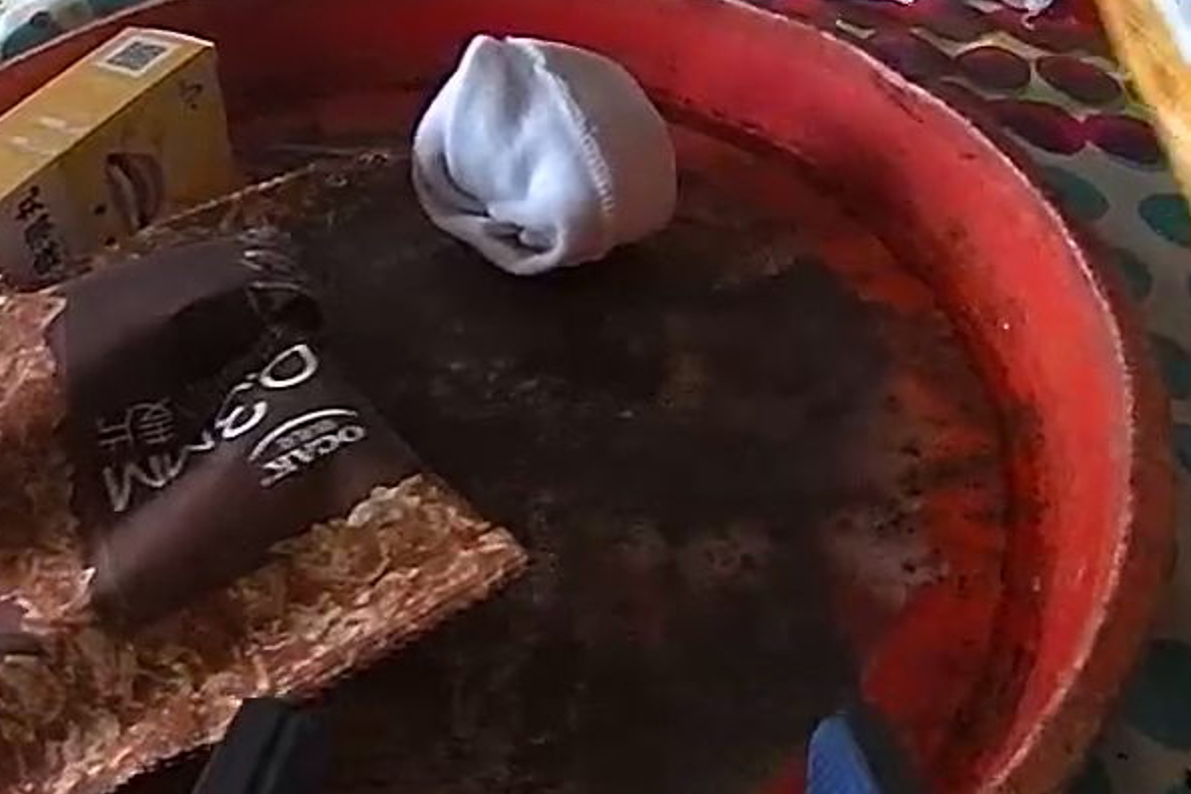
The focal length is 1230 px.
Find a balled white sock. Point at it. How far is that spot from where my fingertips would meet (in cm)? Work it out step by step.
Where the fingertips would meet: at (556, 713), depth: about 13.1 cm
Balled white sock: at (546, 183), depth: about 27.9 cm
Ahead = object depth - fingertip depth = 27.9 - 13.1 = 14.8 cm
Right of the fingertips: about -0.3 cm
Down from the fingertips: about -8.2 cm
Distance = sqrt(ahead^2 + right^2 + down^2) = sqrt(14.8^2 + (-0.3)^2 + (-8.2)^2) = 16.9 cm
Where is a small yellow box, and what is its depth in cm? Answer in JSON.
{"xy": [67, 189], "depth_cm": 26.4}
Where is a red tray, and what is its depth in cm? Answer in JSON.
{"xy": [1077, 299], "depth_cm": 24.2}
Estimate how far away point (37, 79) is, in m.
0.326
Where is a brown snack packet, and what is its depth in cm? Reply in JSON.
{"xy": [139, 540], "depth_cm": 19.4}
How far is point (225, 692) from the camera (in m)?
0.183
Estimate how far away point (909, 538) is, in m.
0.239
